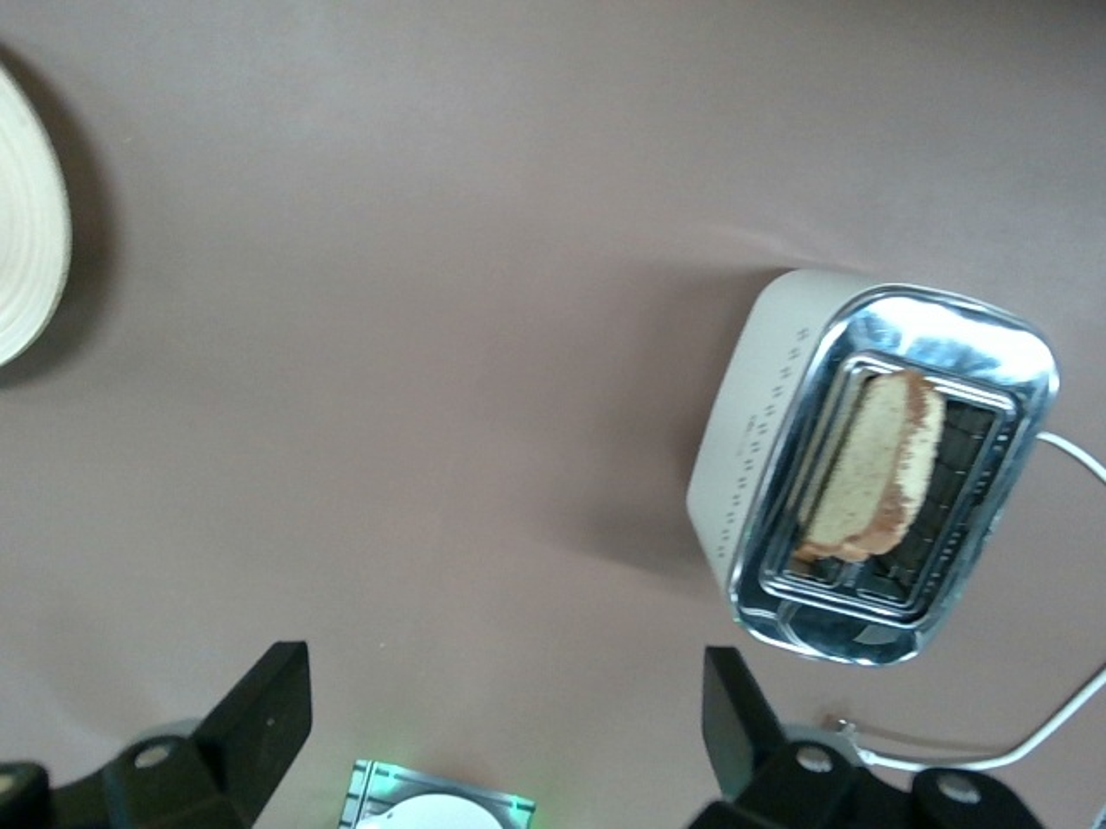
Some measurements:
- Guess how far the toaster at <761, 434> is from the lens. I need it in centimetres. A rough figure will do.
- 44cm.
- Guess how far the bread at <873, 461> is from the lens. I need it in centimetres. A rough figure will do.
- 36cm.
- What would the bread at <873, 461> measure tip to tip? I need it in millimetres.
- 108mm.
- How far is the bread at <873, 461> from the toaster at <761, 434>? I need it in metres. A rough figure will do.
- 0.09m.
